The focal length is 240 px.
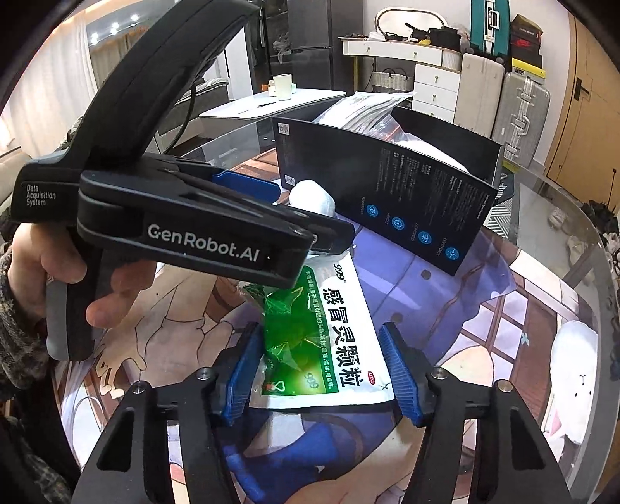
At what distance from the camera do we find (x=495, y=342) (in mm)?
116

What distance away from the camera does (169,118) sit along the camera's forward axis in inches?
44.41

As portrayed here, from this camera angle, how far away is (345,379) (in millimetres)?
102

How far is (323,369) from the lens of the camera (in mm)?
103

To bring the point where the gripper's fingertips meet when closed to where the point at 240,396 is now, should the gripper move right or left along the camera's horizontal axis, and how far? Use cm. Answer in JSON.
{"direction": "left", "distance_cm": 3.1}

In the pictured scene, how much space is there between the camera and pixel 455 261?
140 mm

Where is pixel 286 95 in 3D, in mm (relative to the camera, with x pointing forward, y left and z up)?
(876, 160, 793)

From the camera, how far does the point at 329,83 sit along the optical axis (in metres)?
1.631

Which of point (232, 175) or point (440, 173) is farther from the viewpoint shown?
point (232, 175)

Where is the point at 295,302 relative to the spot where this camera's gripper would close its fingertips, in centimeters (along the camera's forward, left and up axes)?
(-2.0, 1.3, 2.1)

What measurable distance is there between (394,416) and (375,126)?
0.204 m

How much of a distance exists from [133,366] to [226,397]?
0.105 metres

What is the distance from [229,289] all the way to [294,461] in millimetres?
112

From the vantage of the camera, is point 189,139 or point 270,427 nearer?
point 270,427

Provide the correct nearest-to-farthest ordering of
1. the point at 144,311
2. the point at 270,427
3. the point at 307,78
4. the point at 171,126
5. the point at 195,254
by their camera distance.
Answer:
the point at 195,254 → the point at 270,427 → the point at 144,311 → the point at 171,126 → the point at 307,78

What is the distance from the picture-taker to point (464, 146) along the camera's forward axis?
0.572 feet

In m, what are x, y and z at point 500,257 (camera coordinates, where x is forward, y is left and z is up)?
(0.159, -0.151, 0.010)

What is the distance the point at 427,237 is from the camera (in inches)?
5.74

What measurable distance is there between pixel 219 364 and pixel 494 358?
149 mm

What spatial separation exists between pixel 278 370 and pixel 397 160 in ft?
0.430

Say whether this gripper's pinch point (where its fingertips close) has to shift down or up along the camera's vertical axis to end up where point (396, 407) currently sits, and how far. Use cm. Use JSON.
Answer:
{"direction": "down", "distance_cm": 3.3}

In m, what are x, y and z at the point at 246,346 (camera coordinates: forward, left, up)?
(0.092, 0.031, -0.033)

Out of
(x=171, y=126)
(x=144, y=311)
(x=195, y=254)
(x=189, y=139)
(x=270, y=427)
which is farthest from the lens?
(x=189, y=139)

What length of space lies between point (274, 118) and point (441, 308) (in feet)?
0.620

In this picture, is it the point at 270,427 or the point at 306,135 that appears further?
the point at 306,135

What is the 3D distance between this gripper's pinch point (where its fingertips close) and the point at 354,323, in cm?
2.3

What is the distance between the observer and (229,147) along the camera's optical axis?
0.368 meters
